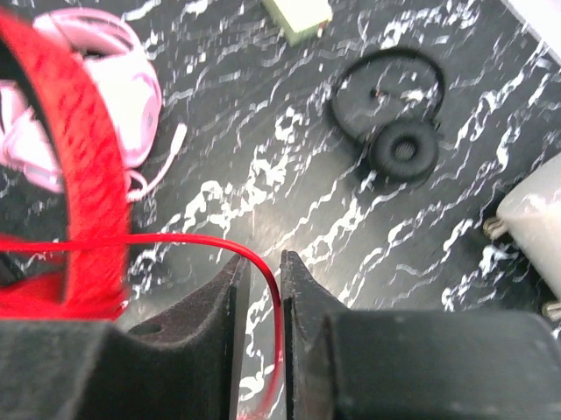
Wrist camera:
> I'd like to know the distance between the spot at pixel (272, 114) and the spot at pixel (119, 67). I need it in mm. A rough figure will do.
181 mm
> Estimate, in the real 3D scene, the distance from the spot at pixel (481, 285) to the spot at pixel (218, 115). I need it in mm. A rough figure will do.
386 mm
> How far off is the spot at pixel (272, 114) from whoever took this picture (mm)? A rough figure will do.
465 mm
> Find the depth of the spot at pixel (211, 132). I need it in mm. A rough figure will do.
451 mm
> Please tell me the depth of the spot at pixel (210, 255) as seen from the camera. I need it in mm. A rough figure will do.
429 mm
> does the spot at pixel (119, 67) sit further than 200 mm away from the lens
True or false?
True
